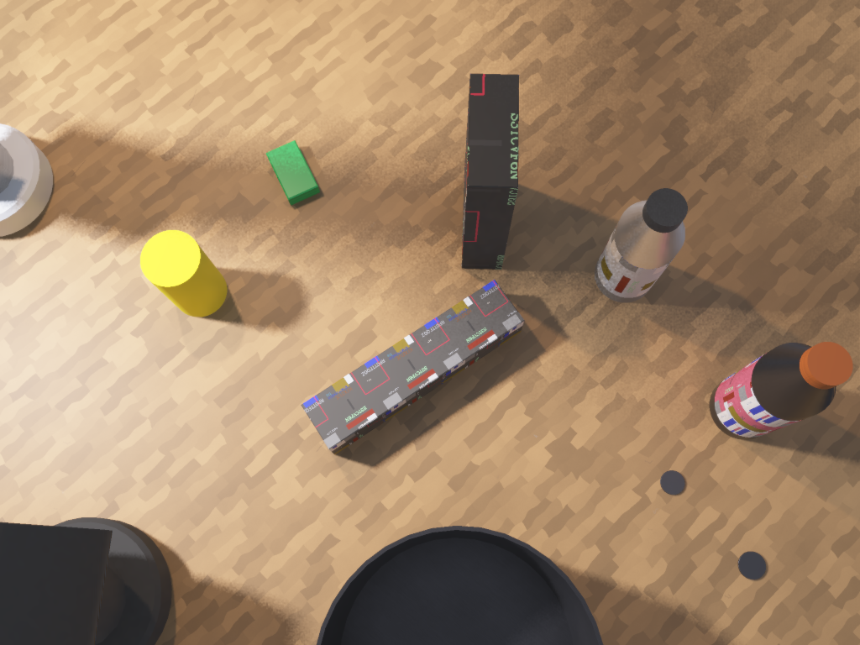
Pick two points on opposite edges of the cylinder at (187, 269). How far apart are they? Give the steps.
Actual size: about 4.6 cm
Edge pixels: (164, 294), (204, 253)
Size in the image = sqrt((204 - 164)^2 + (294 - 253)^2) = 57 px
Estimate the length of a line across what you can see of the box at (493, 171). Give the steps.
Actual size: about 3.8 cm
Edge pixels: (465, 170), (518, 172)
Size in the image = sqrt((518 - 465)^2 + (172 - 170)^2) = 53 px
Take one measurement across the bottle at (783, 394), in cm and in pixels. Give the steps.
Actual size: about 5.4 cm
Edge pixels: (767, 353), (795, 422)
Size in the image = sqrt((795 - 767)^2 + (422 - 353)^2) = 74 px
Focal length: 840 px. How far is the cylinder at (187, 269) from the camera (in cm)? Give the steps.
Distance from the camera = focal length * actual size / size in the image = 840 * 4.6 / 57 = 67.8 cm
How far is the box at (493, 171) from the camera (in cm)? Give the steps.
Distance from the camera = focal length * actual size / size in the image = 840 * 3.8 / 53 = 60.2 cm
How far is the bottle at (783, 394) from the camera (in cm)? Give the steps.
Distance from the camera = focal length * actual size / size in the image = 840 * 5.4 / 74 = 61.3 cm
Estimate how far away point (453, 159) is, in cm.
79.7
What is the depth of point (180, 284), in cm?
67.4
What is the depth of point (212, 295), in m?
0.730
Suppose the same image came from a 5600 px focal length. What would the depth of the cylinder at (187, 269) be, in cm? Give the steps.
Distance from the camera = focal length * actual size / size in the image = 5600 * 4.6 / 57 = 451.9 cm
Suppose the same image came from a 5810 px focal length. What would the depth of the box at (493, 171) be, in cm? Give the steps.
Distance from the camera = focal length * actual size / size in the image = 5810 * 3.8 / 53 = 416.6 cm
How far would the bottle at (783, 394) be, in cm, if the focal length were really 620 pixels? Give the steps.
Distance from the camera = focal length * actual size / size in the image = 620 * 5.4 / 74 = 45.2 cm
